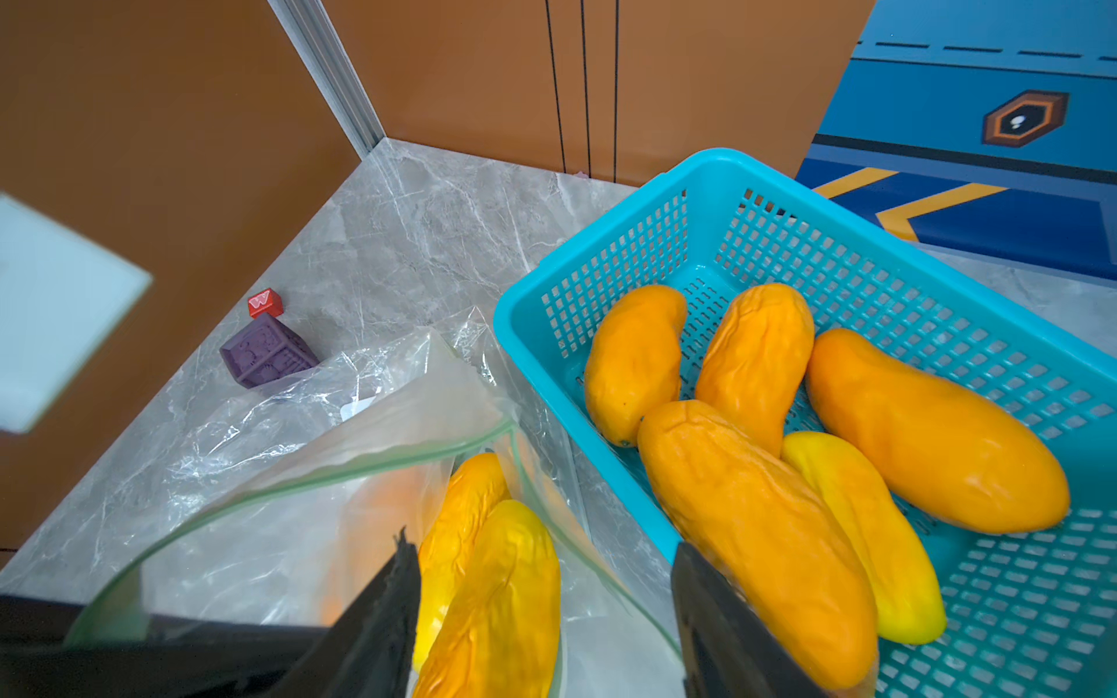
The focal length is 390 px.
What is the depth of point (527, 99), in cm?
48.0
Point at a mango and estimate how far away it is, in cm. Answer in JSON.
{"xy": [495, 611], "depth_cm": 17.0}
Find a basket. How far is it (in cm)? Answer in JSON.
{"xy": [597, 241], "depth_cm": 31.7}
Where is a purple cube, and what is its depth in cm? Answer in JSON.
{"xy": [266, 360], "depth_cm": 37.9}
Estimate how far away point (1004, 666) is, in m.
0.199
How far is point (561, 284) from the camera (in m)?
0.320
